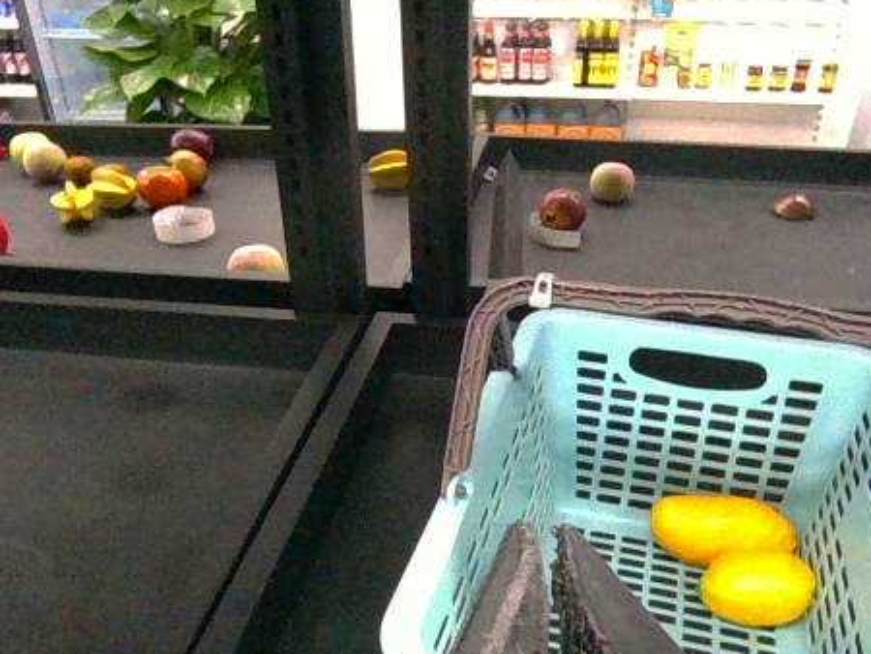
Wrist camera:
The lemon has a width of 5.6 cm.
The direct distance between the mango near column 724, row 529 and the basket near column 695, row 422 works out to 9.0 cm.
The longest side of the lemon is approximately 8.4 cm.
